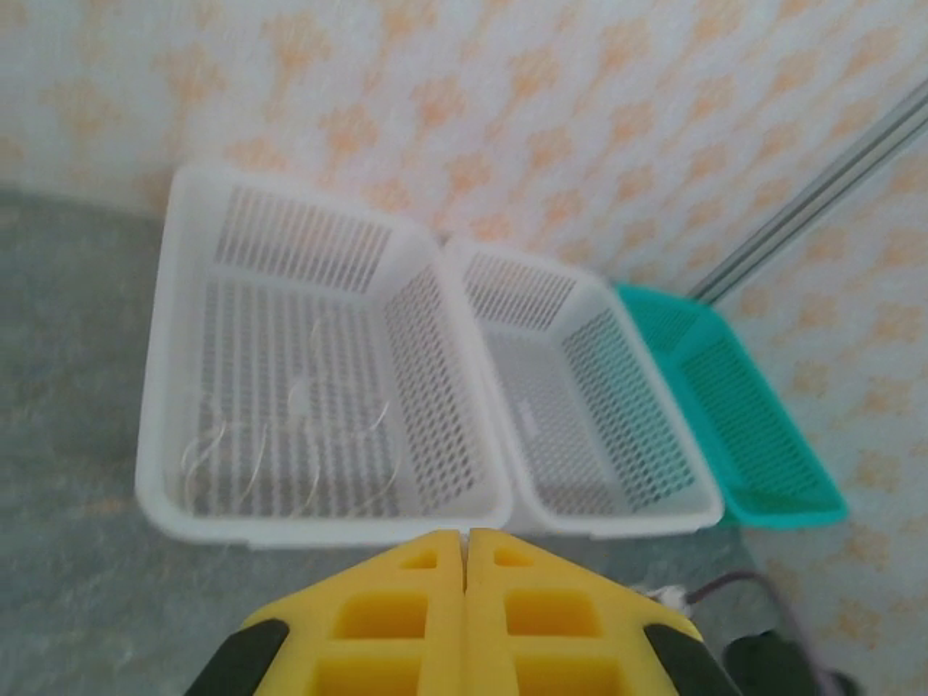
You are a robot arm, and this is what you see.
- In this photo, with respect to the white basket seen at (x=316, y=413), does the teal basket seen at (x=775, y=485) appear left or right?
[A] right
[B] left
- A
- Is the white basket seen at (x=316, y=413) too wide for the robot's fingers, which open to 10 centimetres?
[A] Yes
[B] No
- A
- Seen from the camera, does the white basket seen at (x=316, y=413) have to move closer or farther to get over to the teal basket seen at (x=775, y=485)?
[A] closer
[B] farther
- B
